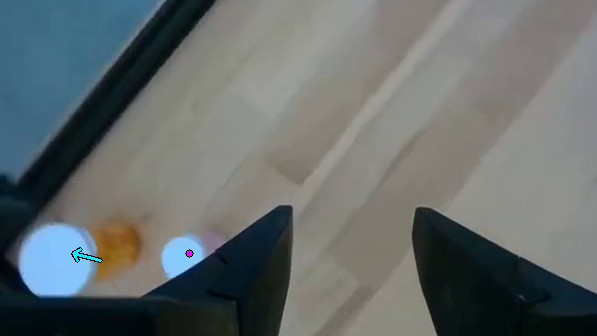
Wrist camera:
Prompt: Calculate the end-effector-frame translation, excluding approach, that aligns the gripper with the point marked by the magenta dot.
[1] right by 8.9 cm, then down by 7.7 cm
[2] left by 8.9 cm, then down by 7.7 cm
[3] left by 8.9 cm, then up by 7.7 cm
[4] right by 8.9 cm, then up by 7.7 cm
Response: [2] left by 8.9 cm, then down by 7.7 cm

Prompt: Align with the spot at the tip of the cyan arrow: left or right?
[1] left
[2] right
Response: [1] left

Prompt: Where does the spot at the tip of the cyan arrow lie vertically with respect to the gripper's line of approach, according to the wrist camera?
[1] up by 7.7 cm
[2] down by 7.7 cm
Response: [2] down by 7.7 cm

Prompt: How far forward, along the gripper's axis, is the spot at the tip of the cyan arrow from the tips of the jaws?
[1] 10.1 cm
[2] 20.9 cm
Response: [1] 10.1 cm

